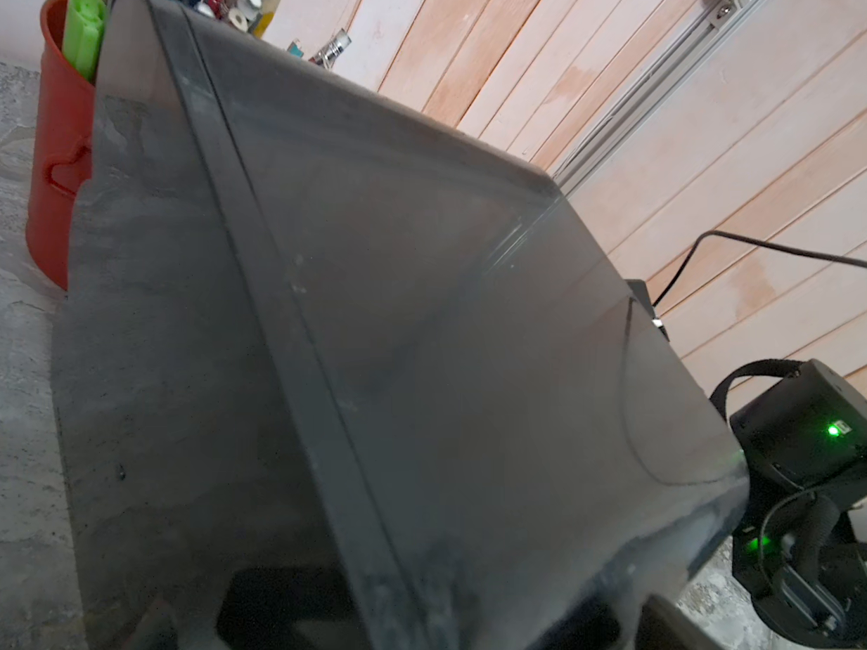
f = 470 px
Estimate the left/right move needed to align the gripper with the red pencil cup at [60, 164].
I'd say 5.8 inches left.
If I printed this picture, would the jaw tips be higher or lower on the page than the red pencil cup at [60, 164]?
In the picture, the jaw tips appear lower than the red pencil cup at [60, 164].
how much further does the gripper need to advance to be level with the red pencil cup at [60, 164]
6.1 inches forward.
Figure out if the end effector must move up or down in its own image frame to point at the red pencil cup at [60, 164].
In the picture, up.
